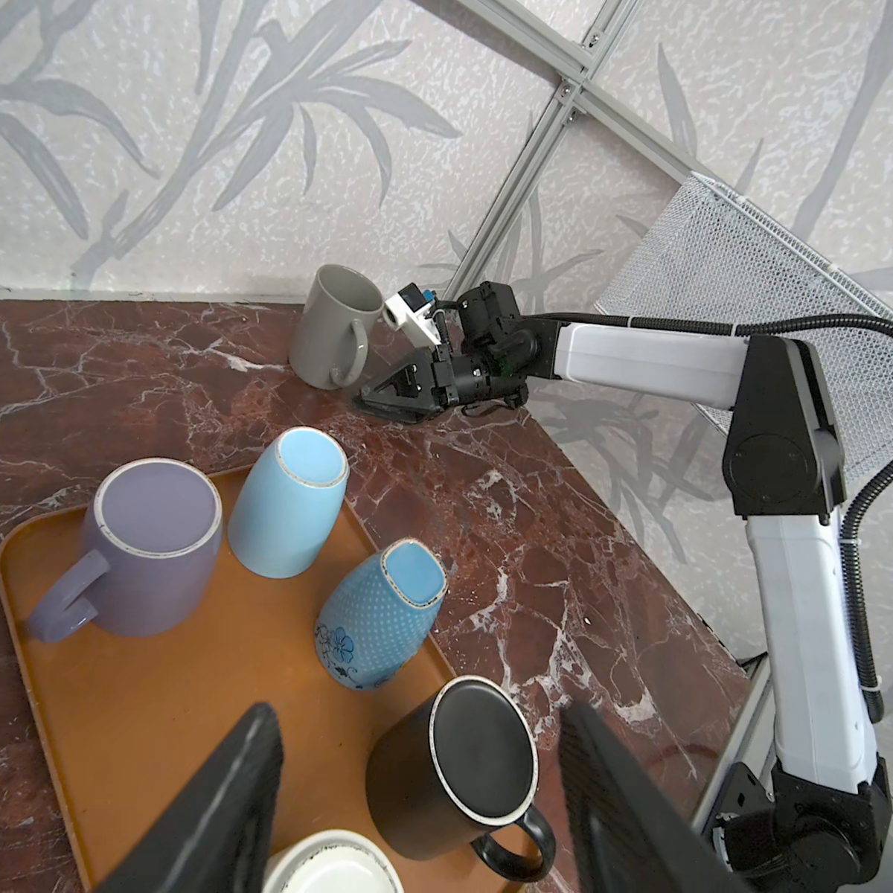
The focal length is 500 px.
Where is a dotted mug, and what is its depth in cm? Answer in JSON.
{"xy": [376, 618], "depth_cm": 35.4}
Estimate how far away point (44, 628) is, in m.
0.29
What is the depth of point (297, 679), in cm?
38.1
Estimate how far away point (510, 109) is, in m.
0.74
